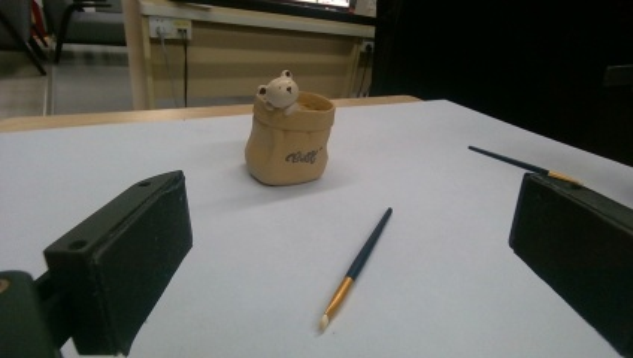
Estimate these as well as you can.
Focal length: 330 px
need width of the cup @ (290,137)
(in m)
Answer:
roughly 0.074 meters
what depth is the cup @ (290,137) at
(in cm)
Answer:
It's about 29.2 centimeters away.
